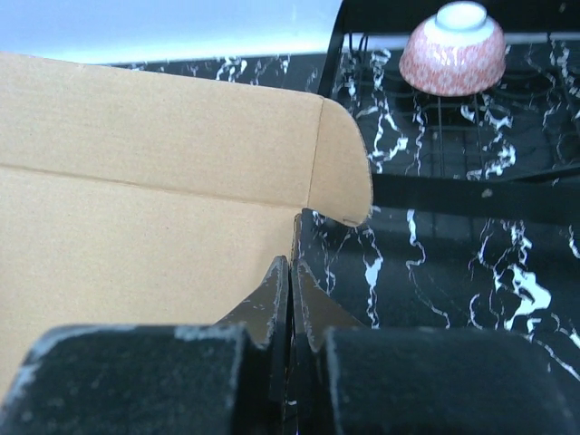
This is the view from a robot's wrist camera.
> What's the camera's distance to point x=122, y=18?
Approximately 537 mm
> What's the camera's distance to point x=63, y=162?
Approximately 190 mm
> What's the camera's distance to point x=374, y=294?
Approximately 302 mm
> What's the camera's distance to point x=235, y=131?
Approximately 179 mm
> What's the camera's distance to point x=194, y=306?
Approximately 187 mm
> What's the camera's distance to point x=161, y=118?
Approximately 181 mm
